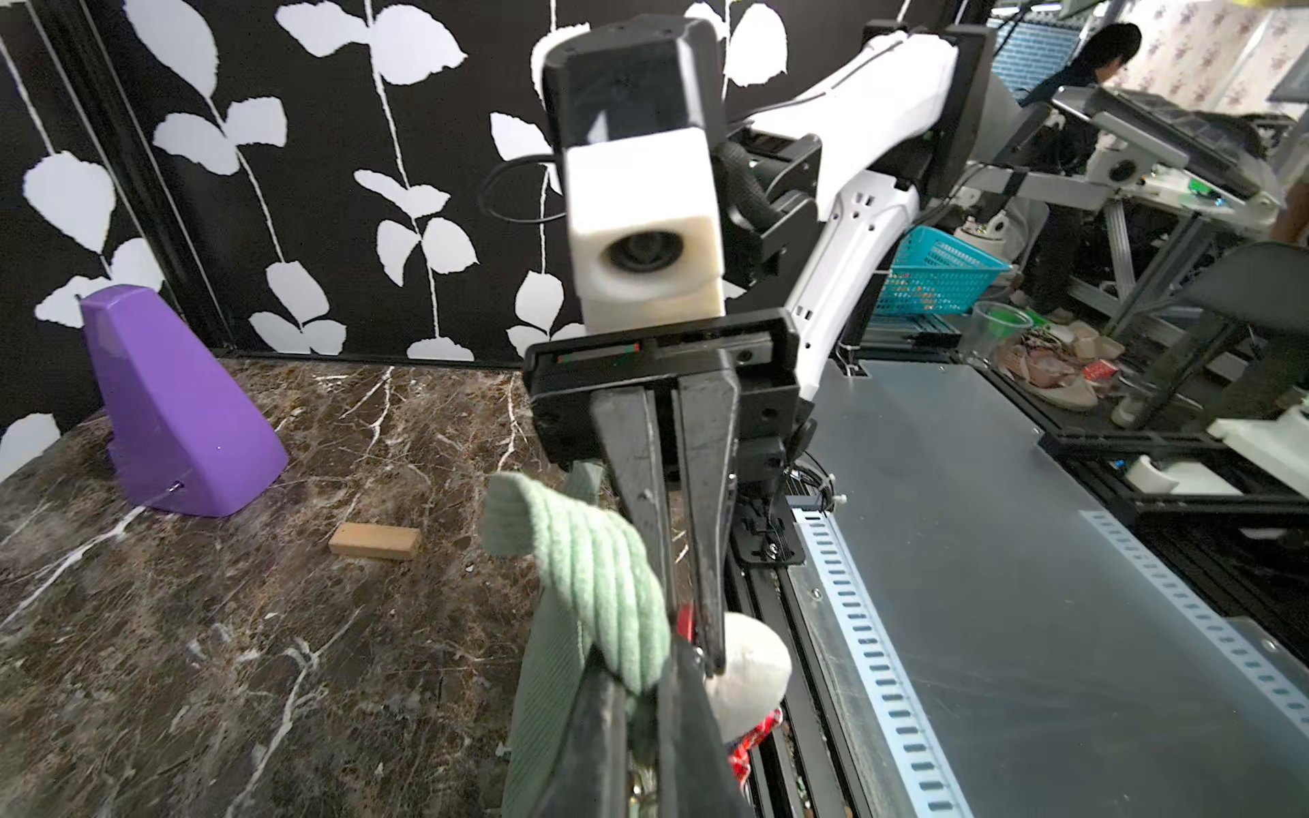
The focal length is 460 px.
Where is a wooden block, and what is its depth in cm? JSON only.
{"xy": [361, 538], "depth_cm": 43.4}
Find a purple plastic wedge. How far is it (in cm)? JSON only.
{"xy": [198, 452], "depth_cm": 41.8}
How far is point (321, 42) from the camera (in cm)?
53.7
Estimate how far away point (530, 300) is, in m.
0.73
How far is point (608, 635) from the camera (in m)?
0.07
